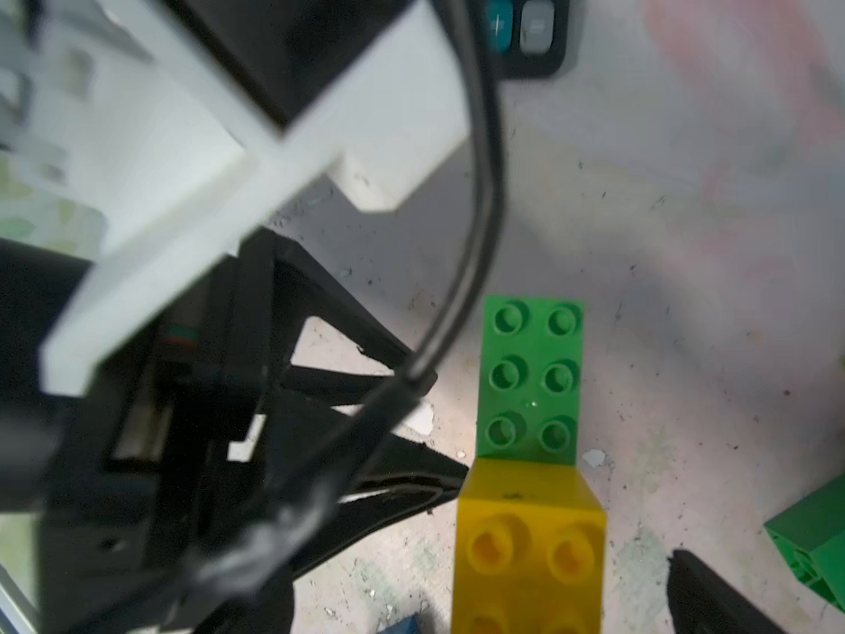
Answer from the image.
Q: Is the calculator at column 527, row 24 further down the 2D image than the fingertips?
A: No.
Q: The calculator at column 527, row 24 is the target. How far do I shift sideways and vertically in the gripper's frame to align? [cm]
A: Right: 2.8 cm, up: 14.3 cm.
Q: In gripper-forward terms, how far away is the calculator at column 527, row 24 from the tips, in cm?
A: ~19.6 cm.
